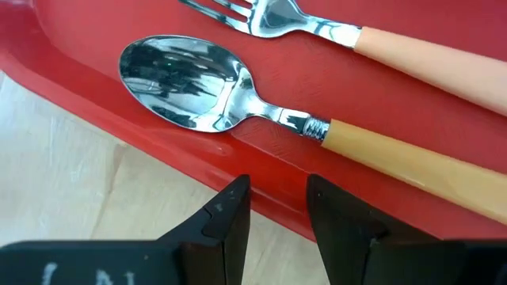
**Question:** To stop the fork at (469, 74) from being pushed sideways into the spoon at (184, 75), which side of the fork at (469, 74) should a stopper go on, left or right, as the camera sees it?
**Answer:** Left.

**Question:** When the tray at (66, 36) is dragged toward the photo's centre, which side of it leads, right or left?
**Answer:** Right.

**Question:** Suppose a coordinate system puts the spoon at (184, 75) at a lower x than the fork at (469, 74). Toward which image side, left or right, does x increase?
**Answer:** Right.

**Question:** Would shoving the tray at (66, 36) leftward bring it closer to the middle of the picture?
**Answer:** No.

